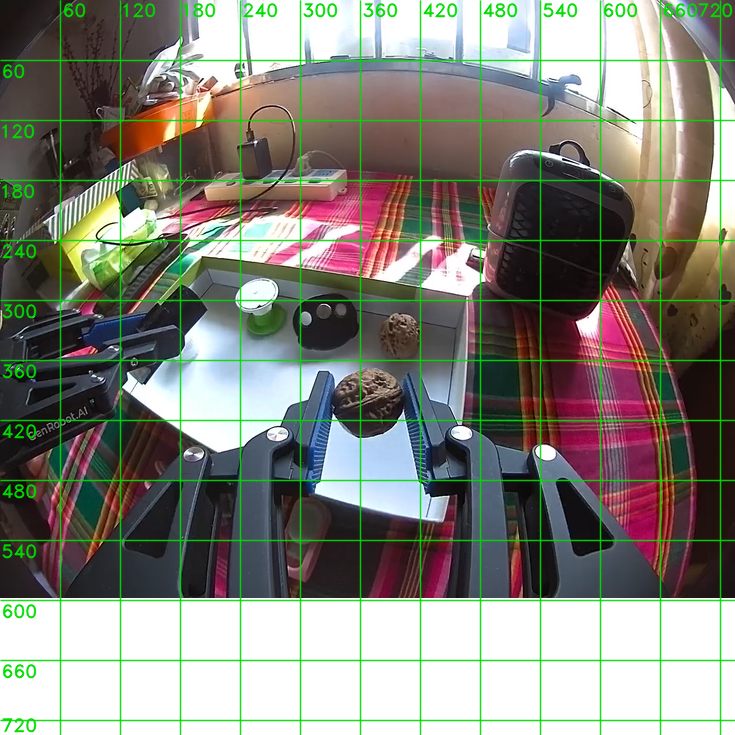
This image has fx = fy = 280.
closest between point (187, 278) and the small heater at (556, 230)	small heater at (556, 230)
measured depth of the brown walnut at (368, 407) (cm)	10.5
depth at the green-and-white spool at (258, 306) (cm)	19.1
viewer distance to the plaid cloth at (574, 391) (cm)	16.6
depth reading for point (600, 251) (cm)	15.2
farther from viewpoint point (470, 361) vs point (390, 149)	point (390, 149)
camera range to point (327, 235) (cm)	30.7
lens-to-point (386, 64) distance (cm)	35.3
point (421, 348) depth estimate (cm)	19.9
